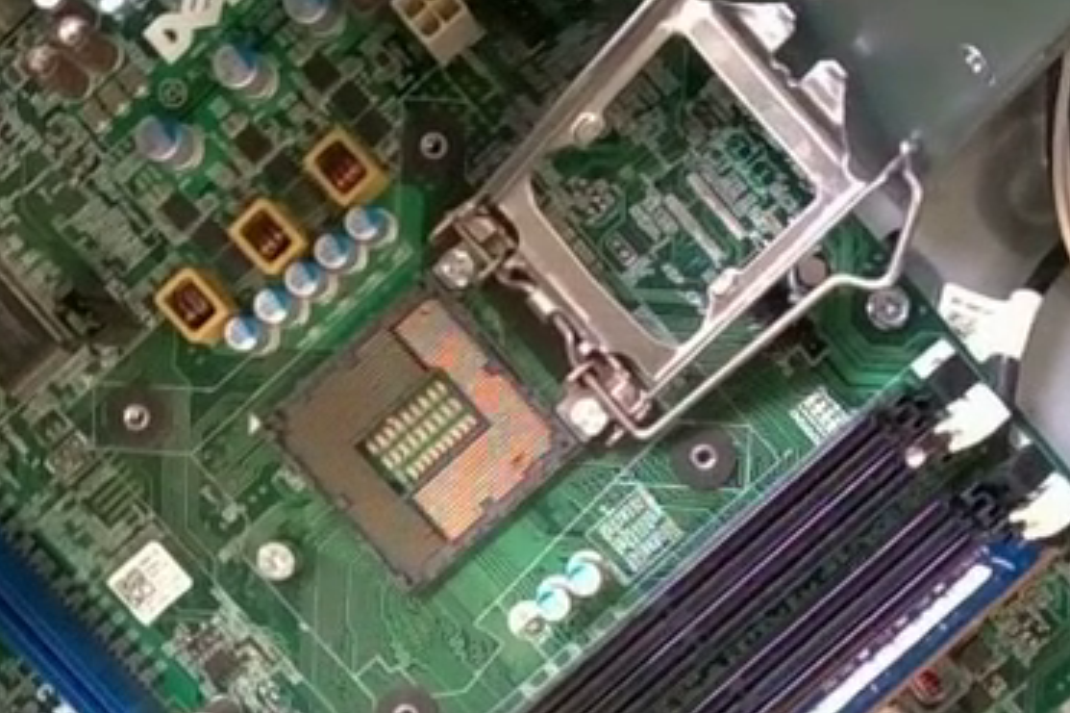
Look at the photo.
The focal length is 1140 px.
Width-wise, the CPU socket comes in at 40 millimeters.
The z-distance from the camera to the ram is 186 millimeters.
